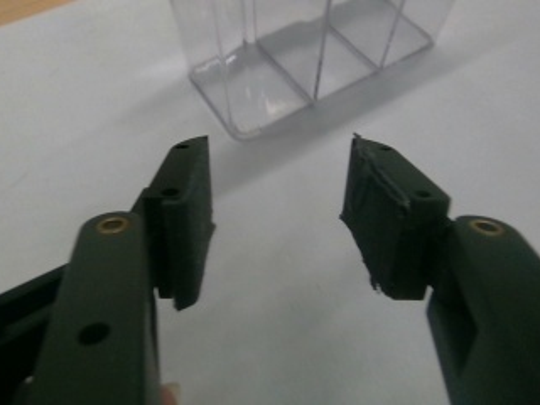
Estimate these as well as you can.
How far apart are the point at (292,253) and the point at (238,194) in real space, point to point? 3.4cm.
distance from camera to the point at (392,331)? 12.8cm.
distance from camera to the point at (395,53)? 19.8cm.
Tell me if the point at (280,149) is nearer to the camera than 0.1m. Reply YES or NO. NO.
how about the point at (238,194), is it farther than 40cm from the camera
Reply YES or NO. NO.
